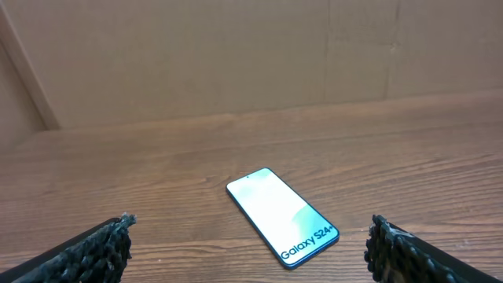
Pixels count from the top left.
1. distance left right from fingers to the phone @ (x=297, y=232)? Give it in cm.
Right 5.2 centimeters.
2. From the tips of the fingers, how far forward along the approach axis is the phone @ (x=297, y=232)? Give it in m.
0.144 meters.
